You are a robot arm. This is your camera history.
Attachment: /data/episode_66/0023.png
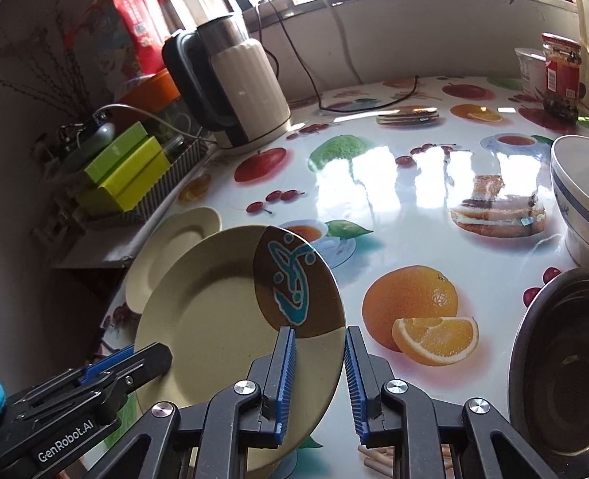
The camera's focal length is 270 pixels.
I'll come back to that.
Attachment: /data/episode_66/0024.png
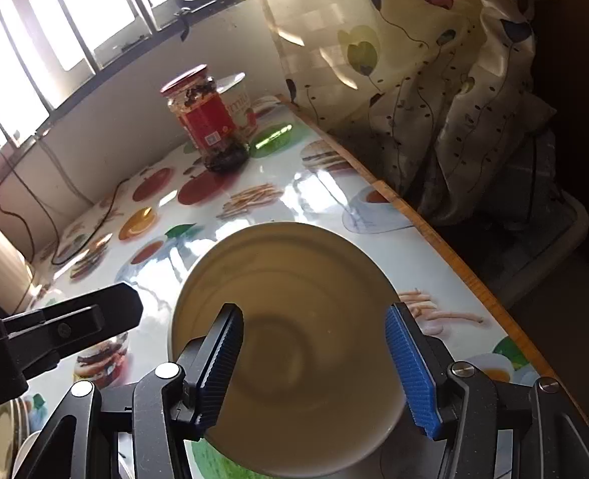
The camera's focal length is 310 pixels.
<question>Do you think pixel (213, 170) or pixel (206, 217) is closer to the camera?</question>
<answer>pixel (206, 217)</answer>
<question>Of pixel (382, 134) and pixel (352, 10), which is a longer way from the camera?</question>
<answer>pixel (382, 134)</answer>
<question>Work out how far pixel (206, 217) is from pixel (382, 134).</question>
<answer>28.5 cm</answer>
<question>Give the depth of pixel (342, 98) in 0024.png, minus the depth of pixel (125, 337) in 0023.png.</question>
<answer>18.6 cm</answer>
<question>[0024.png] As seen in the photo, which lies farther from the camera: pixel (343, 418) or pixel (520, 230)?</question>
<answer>pixel (520, 230)</answer>
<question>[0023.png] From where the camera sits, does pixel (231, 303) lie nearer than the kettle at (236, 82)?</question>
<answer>yep</answer>
